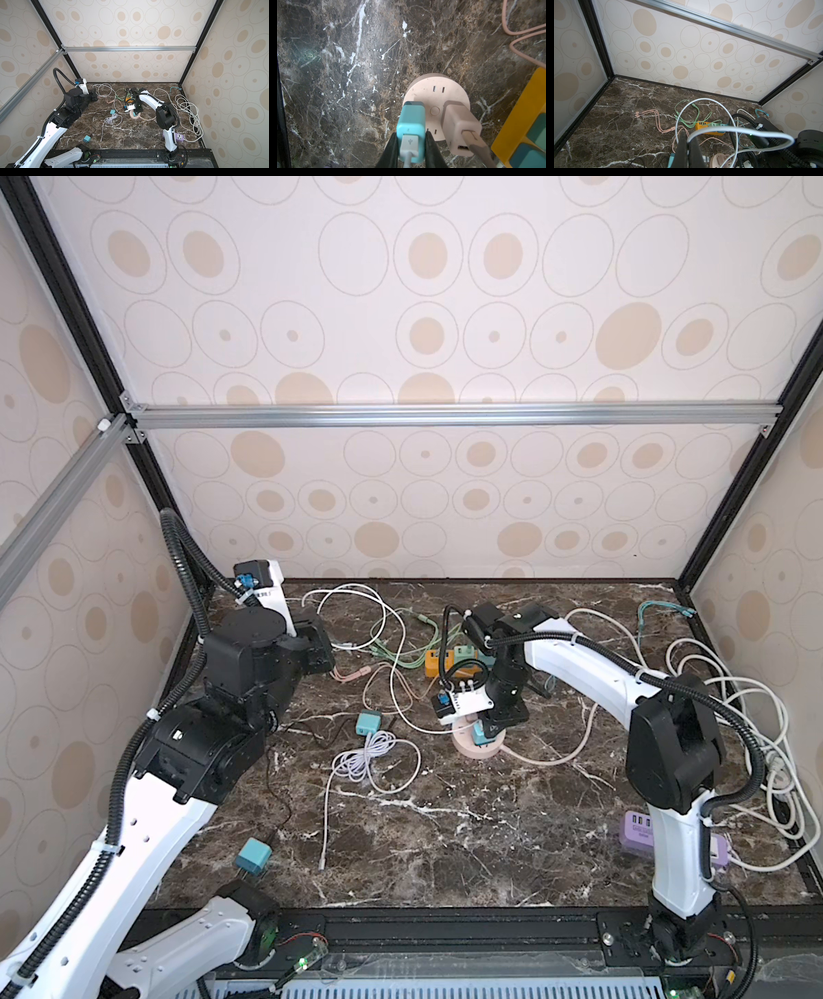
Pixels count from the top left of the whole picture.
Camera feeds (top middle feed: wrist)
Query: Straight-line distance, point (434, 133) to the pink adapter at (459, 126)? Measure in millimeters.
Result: 69
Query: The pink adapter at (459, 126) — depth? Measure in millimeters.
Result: 92
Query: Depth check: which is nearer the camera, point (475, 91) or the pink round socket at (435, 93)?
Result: pink round socket at (435, 93)
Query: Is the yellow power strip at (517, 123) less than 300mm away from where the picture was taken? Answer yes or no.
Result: Yes
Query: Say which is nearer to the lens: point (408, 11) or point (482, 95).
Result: point (408, 11)
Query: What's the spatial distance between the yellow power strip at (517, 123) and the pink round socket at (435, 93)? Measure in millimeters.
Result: 143
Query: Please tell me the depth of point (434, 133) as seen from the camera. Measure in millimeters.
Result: 150
